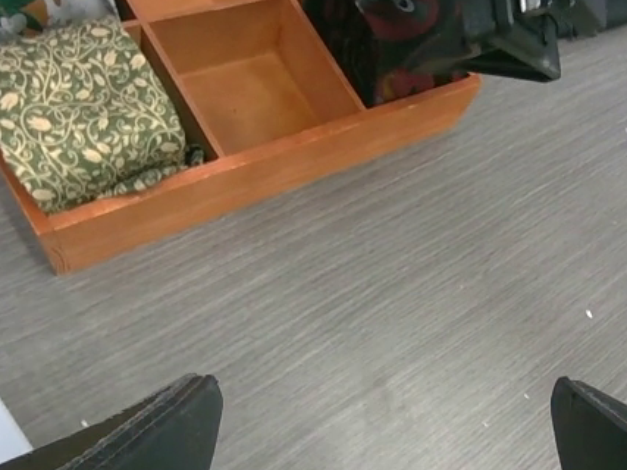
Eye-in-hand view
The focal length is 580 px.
breadth of the green-print roll: 67 mm
